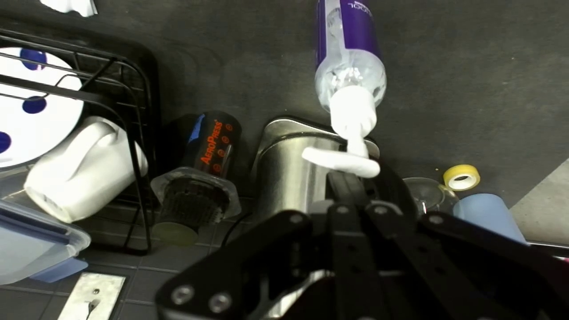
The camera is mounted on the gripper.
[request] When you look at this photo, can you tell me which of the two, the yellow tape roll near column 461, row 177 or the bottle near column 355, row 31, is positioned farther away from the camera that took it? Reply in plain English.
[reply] Of the yellow tape roll near column 461, row 177 and the bottle near column 355, row 31, the more remote from the camera is the yellow tape roll.
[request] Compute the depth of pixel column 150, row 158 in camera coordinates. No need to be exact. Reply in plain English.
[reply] Measured from the camera, pixel column 150, row 158 is 421 mm away.
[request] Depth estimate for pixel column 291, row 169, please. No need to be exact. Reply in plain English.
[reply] The distance between the lens and pixel column 291, row 169 is 417 mm.
